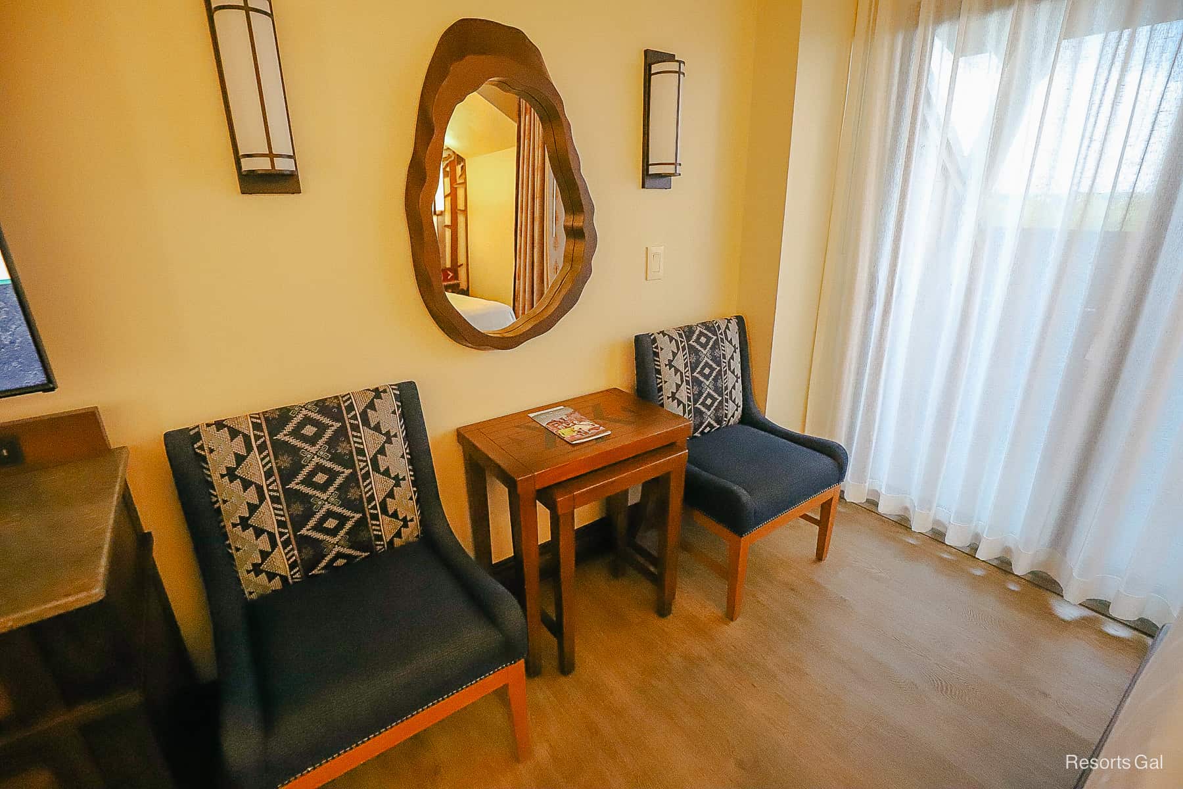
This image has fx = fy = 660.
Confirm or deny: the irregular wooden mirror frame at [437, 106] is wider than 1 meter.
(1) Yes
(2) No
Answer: (2)
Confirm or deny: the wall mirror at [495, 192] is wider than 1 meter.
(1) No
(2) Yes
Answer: (1)
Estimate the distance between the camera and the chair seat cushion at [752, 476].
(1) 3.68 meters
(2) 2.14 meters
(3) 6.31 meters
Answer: (2)
